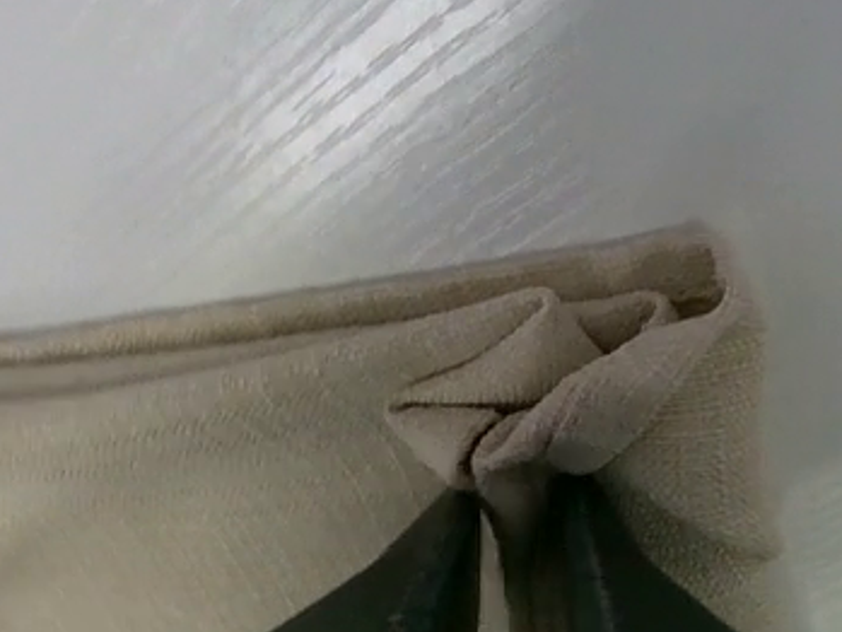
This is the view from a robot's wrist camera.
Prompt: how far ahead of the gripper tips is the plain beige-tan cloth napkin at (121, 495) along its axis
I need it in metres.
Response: 0.010 metres

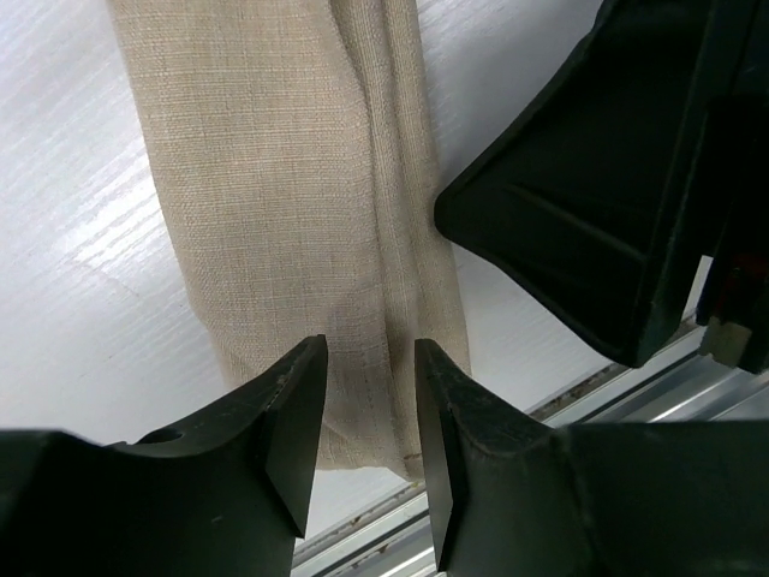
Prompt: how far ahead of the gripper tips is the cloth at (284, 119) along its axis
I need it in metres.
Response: 0.057 metres

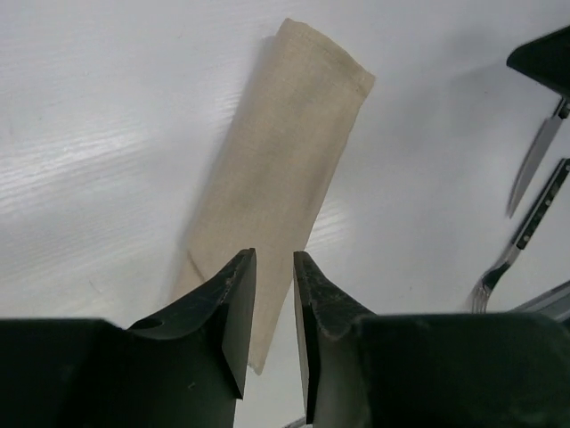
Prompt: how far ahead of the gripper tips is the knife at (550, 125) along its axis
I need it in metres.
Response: 0.227 metres

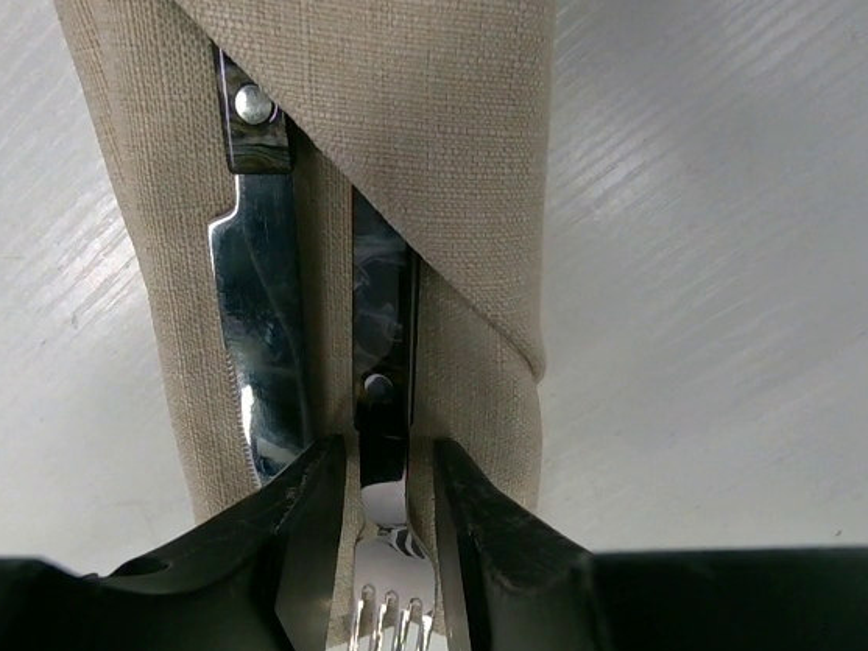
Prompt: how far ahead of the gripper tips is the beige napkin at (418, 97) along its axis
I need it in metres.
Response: 0.021 metres

